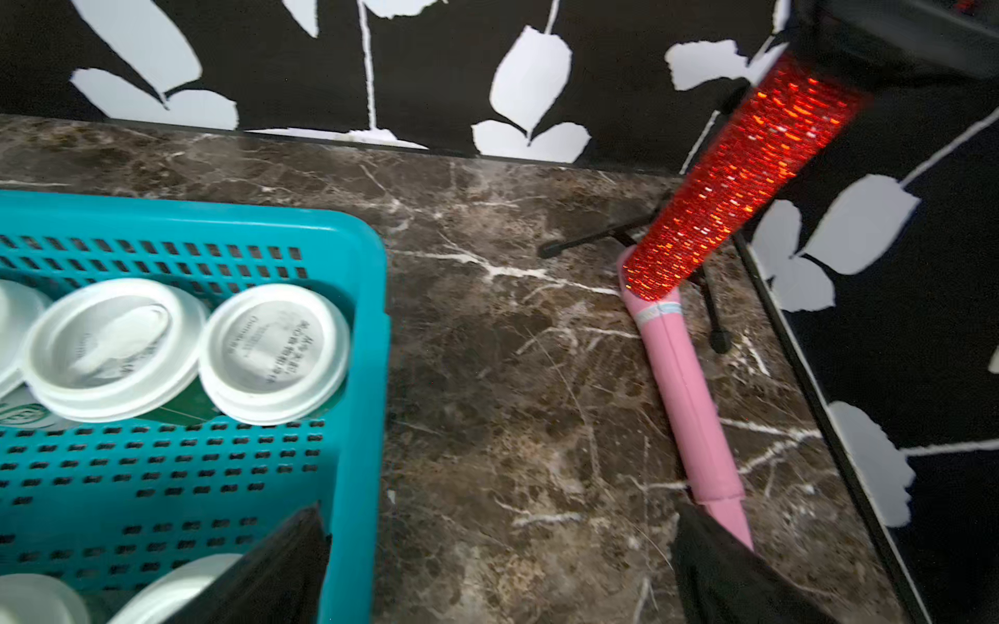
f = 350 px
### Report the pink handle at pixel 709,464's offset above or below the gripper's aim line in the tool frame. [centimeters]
The gripper should go 10.8 centimeters down.

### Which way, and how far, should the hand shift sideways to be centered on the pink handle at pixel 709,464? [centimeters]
15.1 centimeters right, roughly.

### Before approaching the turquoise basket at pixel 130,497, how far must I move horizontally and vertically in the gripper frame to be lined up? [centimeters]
It's 22.1 centimeters left and 9.5 centimeters down.

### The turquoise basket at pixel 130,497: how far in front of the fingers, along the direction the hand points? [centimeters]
The turquoise basket at pixel 130,497 is 8.0 centimeters ahead.

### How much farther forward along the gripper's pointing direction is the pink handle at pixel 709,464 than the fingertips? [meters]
Looks like 0.118 meters.

